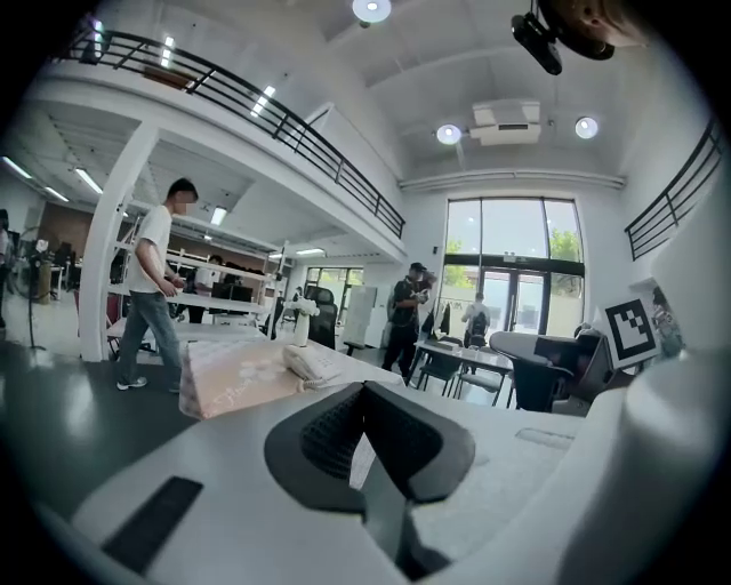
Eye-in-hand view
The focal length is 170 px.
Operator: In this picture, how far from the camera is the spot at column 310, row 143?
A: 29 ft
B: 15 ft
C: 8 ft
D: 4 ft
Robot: C
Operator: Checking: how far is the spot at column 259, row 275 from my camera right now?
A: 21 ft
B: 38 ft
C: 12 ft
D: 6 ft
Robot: D
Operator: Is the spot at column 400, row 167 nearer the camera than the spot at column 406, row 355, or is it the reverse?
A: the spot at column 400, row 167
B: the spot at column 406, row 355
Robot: B
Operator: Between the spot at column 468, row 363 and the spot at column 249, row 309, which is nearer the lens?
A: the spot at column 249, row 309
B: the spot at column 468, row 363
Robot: B
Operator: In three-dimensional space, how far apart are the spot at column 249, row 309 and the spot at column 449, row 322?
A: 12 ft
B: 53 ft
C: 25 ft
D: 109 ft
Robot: A
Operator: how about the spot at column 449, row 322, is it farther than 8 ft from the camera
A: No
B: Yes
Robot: B
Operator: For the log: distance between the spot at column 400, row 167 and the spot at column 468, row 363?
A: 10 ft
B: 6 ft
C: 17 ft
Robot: C
